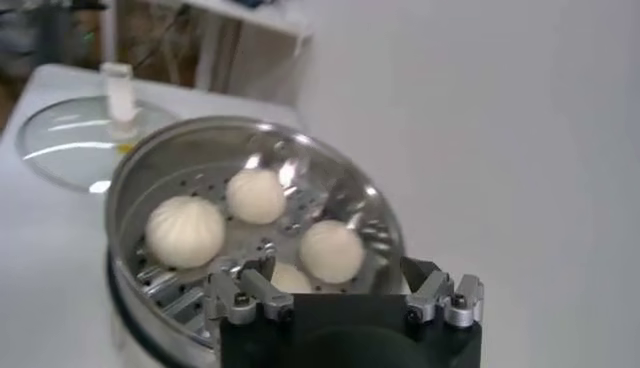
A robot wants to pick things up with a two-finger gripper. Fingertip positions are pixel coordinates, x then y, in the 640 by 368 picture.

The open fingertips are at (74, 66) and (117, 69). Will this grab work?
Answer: No

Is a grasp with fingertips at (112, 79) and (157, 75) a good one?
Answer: No

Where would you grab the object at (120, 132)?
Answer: [[96, 83], [137, 88]]

